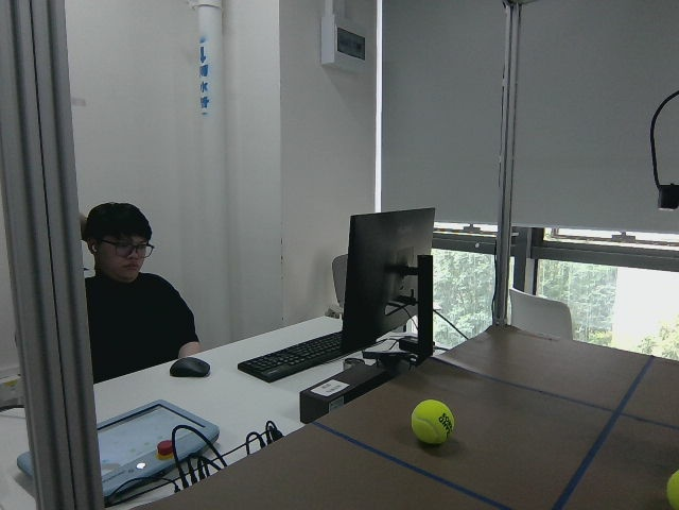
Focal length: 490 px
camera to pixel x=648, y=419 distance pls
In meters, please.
The camera sees pixel x=648, y=419 at a depth of 0.883 m.
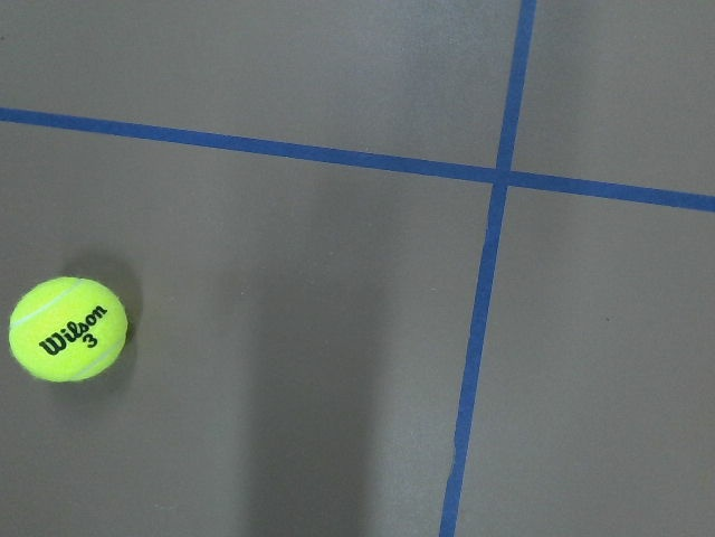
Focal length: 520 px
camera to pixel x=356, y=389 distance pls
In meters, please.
The camera sees pixel x=356, y=389 at a depth of 0.357 m.
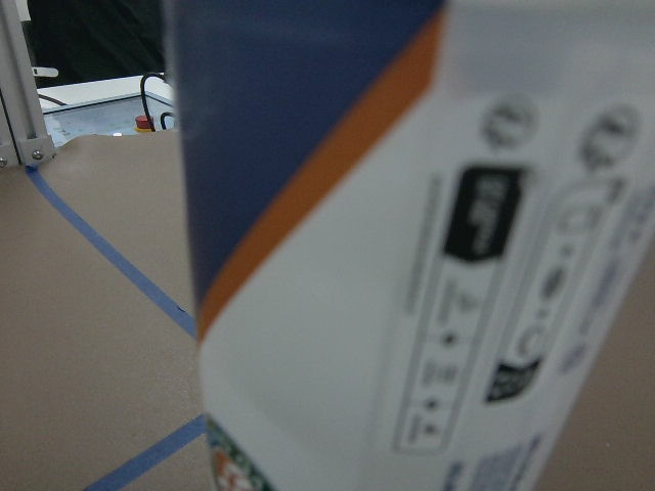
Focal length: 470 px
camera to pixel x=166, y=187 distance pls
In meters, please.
The camera sees pixel x=166, y=187 at a depth of 0.451 m.
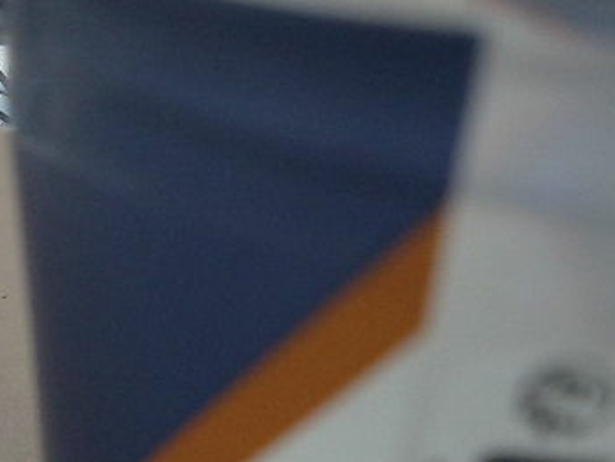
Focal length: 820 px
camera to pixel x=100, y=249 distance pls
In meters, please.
The camera sees pixel x=100, y=249 at a depth of 0.152 m.
